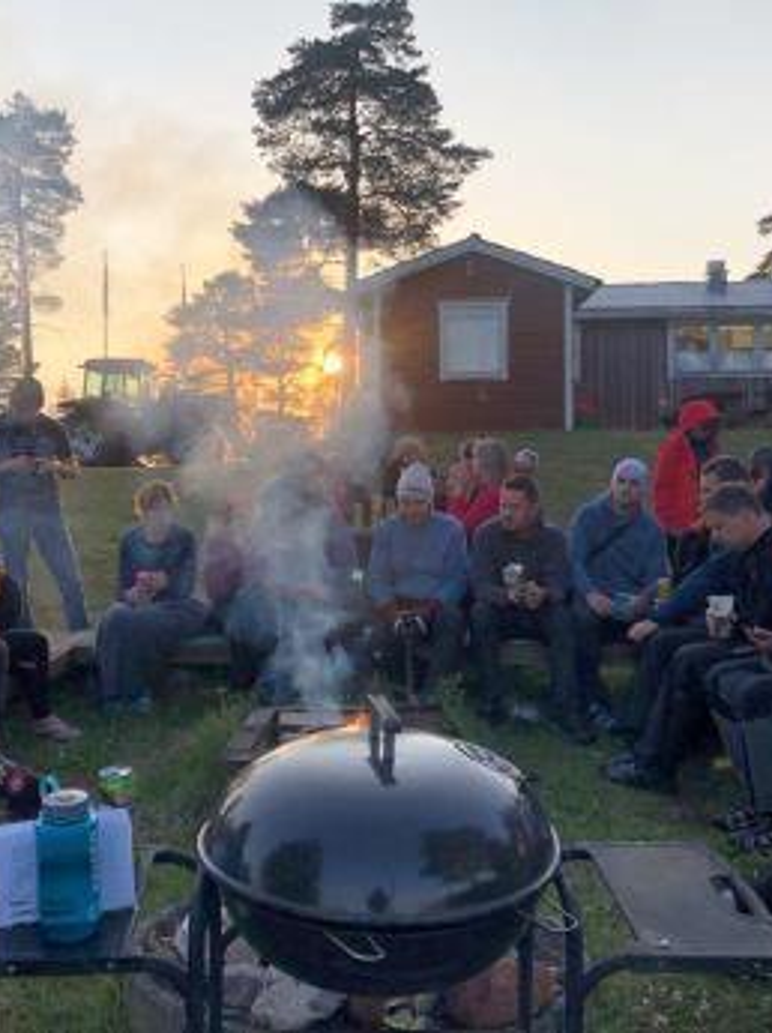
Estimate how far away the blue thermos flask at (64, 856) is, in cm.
256.6
